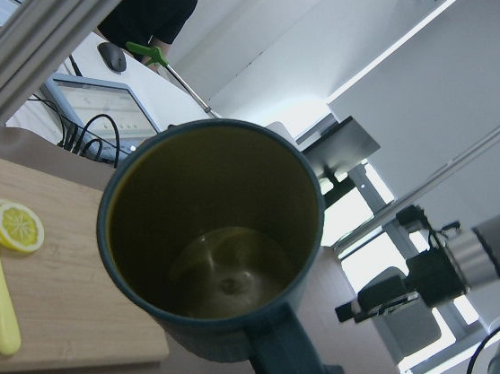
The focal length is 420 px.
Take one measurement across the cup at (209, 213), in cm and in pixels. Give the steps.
True span ≈ 8.9 cm
Opposite edges: (199, 121), (225, 361)
Span in the image = √((225 − 199)² + (361 − 121)²) = 241 px
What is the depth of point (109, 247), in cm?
13.4
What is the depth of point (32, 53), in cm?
45.4
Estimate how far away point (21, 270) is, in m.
0.41
